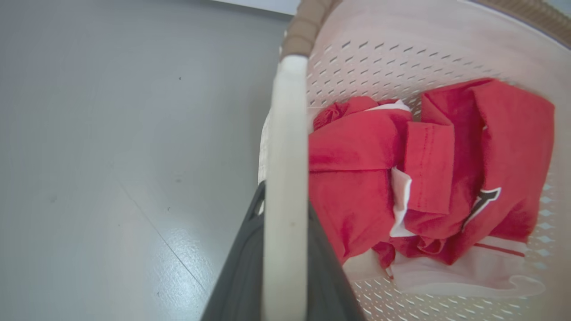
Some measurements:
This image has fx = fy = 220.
The range from the camera to the surface at (328, 117) is 0.201m.
In this photo, of the surface at (391, 191) and the surface at (208, 28), the one closer to the camera is the surface at (391, 191).
A straight line from the surface at (328, 117) to the surface at (395, 58) would be 0.068m long.
